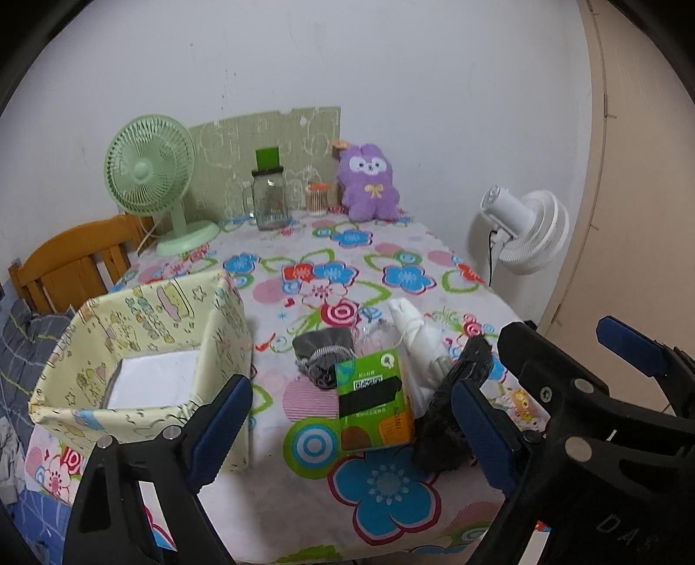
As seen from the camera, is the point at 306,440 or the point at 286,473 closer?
the point at 286,473

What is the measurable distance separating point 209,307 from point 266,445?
14.1cm

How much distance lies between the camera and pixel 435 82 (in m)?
0.530

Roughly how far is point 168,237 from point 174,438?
0.657m

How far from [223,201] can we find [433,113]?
63.9 centimetres

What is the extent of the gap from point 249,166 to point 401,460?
70.6 centimetres

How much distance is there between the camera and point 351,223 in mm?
593

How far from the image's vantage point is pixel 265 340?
29.5 centimetres

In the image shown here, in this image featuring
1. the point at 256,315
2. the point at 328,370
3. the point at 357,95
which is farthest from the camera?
the point at 357,95

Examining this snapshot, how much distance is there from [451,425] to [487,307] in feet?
0.755

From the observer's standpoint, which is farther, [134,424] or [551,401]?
[134,424]

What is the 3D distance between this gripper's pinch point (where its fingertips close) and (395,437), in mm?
70

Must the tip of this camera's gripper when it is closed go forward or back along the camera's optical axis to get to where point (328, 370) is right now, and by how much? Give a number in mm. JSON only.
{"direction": "forward", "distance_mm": 98}

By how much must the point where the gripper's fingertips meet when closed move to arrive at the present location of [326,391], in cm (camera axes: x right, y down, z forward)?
(-2.2, 4.7, 11.0)

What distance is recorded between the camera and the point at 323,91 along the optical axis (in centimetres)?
51.6

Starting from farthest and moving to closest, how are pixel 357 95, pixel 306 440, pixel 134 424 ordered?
pixel 357 95
pixel 306 440
pixel 134 424

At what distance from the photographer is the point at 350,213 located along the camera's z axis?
595 millimetres

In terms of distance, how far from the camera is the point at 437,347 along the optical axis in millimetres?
195

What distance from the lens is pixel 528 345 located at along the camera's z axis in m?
0.084

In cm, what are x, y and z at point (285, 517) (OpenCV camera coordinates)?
(-4.7, 15.4, 14.4)

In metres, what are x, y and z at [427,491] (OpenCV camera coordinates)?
(0.058, 0.141, 0.159)

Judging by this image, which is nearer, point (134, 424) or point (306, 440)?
point (134, 424)

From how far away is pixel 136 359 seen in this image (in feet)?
0.800

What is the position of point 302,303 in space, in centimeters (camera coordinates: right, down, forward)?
(-6.2, -0.1, 35.0)

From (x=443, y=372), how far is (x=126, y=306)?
0.312 metres

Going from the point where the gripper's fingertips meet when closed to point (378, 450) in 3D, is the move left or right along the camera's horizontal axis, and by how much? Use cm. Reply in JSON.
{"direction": "right", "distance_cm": 2.3}

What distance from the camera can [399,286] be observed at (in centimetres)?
37.9
